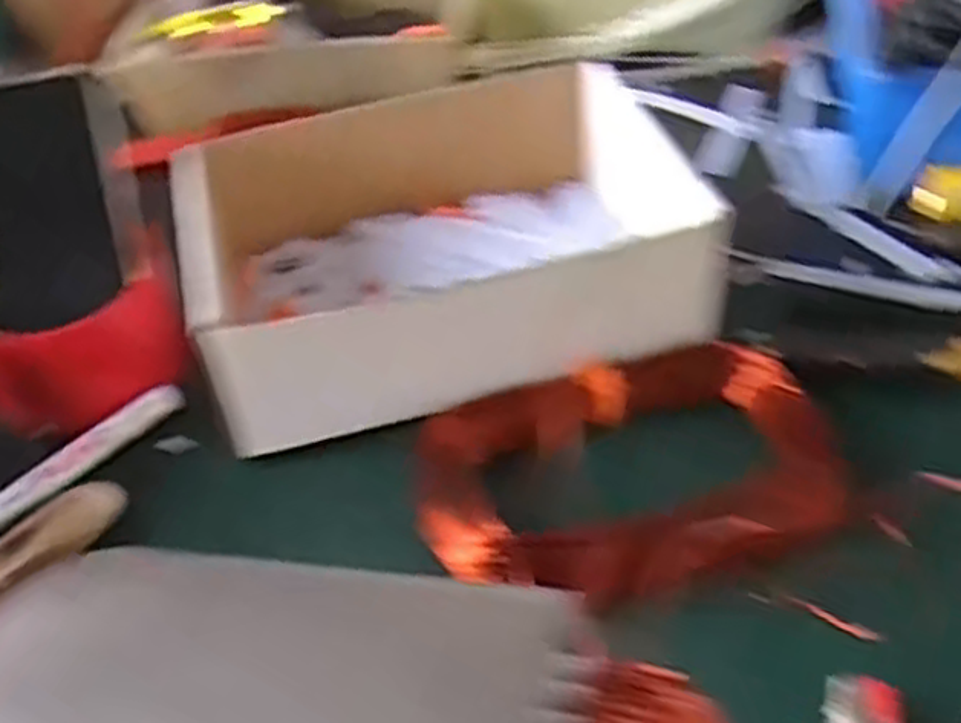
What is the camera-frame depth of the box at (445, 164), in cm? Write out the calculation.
Opposite edges: (191, 337), (729, 205)
Actual size across the view ≈ 28.6 cm
Apparent size = sqrt((729 - 191)^2 + (337 - 205)^2) = 554 px
Focal length ≈ 1020 px
Distance from the camera = focal length * actual size / apparent size = 1020 * 28.6 / 554 = 52.7 cm
